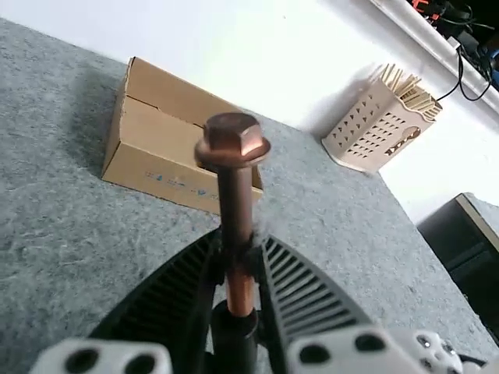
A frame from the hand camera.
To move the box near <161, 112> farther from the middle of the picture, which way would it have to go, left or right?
left
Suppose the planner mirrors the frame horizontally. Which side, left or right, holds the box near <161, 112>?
right
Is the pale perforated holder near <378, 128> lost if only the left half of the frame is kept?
yes
